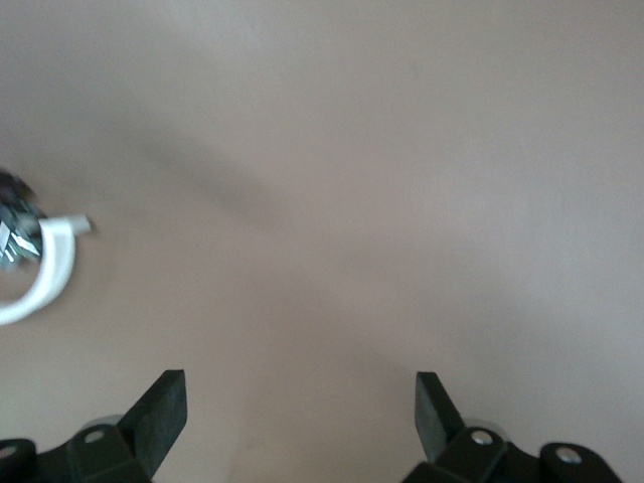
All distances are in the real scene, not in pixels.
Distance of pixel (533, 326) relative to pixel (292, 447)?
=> Roughly 10.5 inches in a straight line.
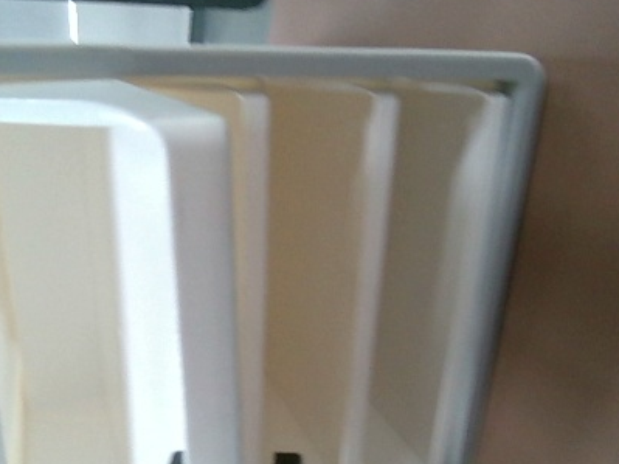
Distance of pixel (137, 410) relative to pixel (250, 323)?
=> Roughly 3.1 inches in a straight line.
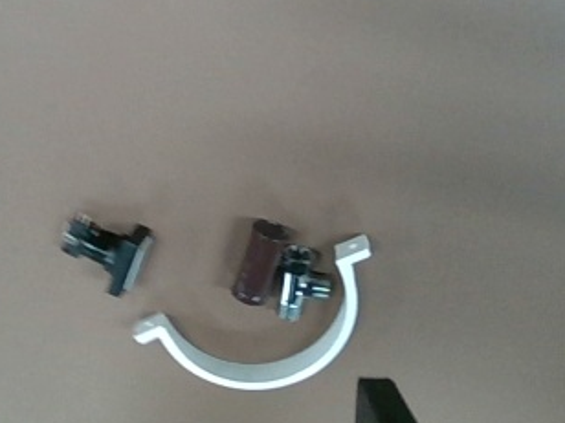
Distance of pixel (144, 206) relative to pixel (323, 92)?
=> Roughly 6.4 inches in a straight line.
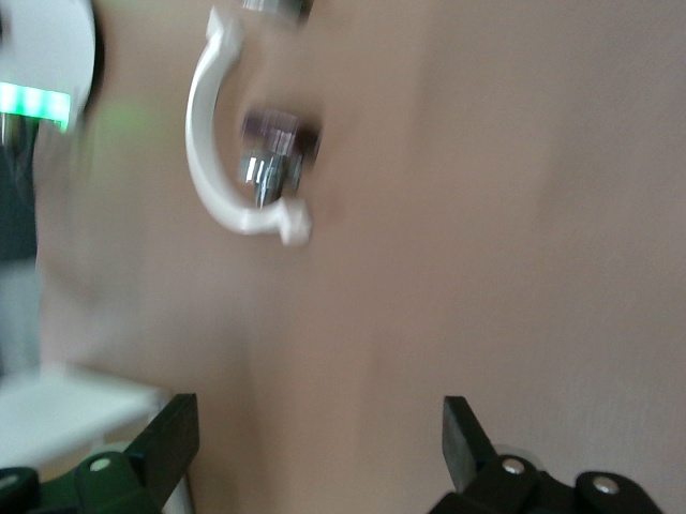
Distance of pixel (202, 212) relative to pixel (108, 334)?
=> Roughly 12.1 inches in a straight line.
